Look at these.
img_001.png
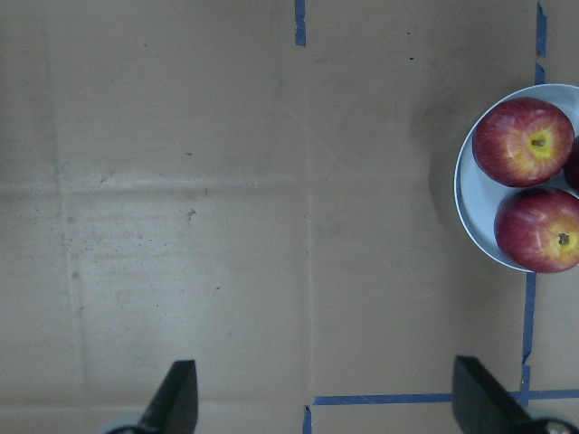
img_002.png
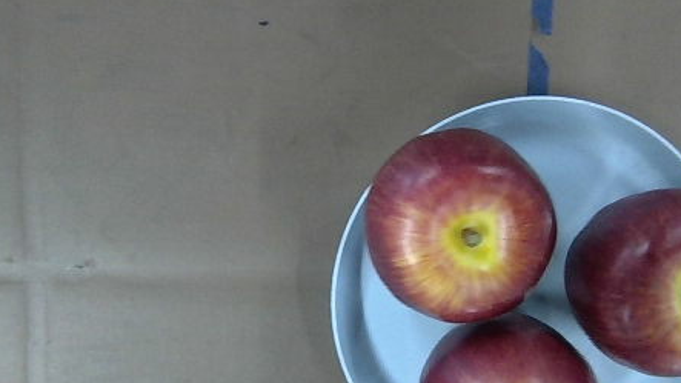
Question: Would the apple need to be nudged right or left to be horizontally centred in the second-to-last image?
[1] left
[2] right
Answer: [1]

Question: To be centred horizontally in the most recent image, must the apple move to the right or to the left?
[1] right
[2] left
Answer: [2]

